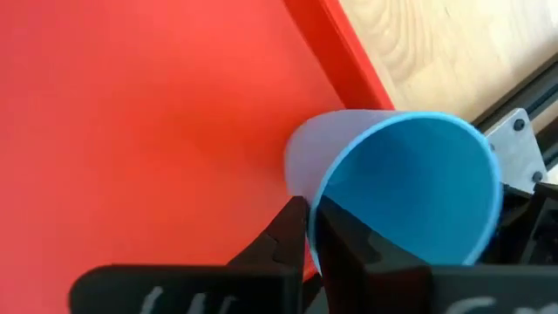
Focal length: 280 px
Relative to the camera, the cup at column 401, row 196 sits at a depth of 14.9 cm.
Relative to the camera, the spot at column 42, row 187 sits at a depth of 16.4 cm.
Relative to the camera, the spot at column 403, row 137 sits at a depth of 14.3 cm.
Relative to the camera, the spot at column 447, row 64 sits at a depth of 20.7 cm.
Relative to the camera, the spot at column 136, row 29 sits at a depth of 15.5 cm.
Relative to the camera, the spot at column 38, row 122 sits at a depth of 15.5 cm.
